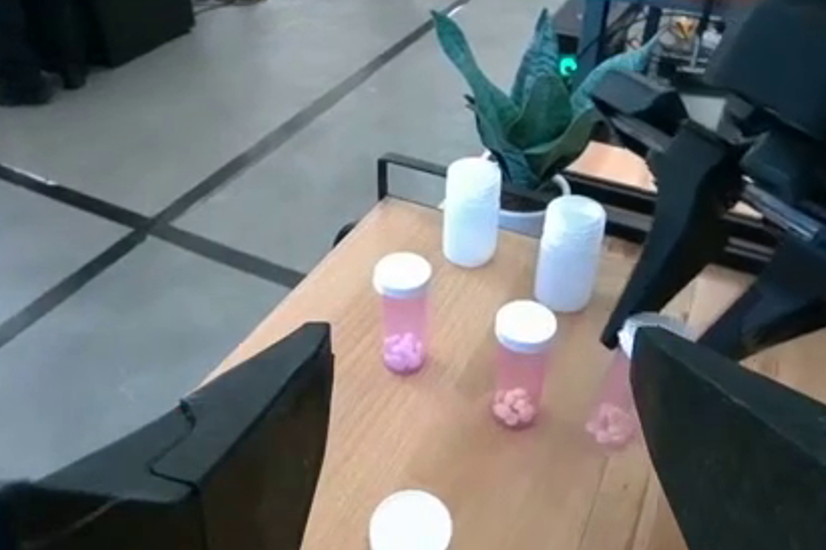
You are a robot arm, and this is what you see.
Query: Is the pink bottle seen at column 523, row 320 or the white-capped bottle seen at column 475, row 179 located farther from the gripper's fingertips?
Result: the white-capped bottle
Query: which direction should the gripper slide sideways so it gets farther from the white cap seen at column 413, row 526?
Result: right
Query: Does 10 centimeters of forward motion overshoot the white cap seen at column 413, row 526, in terms of where the gripper's fingertips end up?
Result: yep
Query: As seen in the frame, should the pink bottle seen at column 523, row 320 be carried up or down to reach the white cap seen at column 413, row 526?
Result: down
